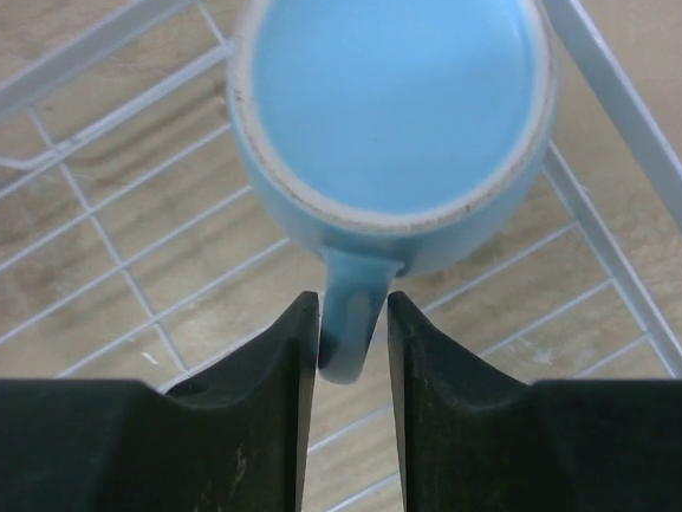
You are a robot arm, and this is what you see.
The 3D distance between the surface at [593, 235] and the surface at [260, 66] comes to 19 centimeters.
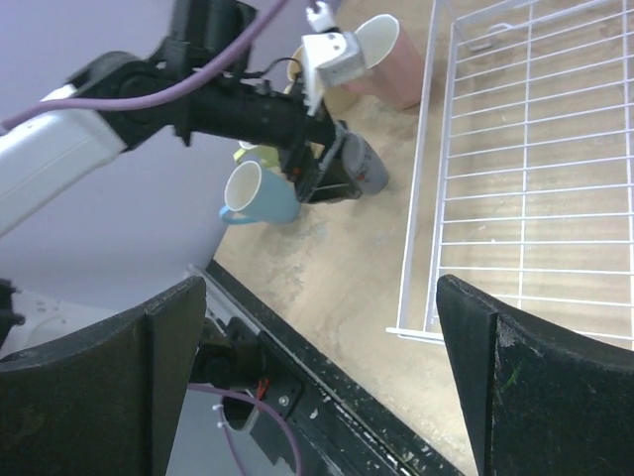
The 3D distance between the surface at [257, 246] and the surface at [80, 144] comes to 41 centimeters.
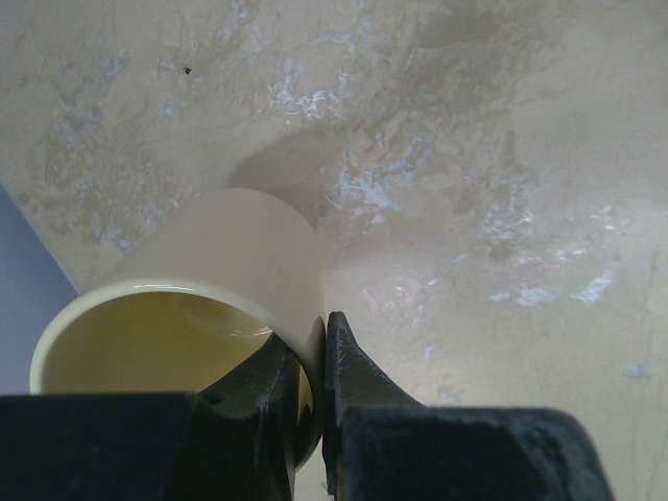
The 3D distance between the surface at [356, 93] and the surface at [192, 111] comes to 9 centimeters.
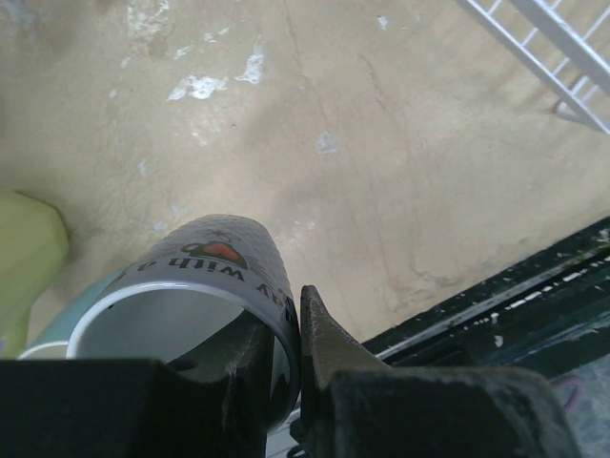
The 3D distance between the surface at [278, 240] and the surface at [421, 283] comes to 13 centimeters.
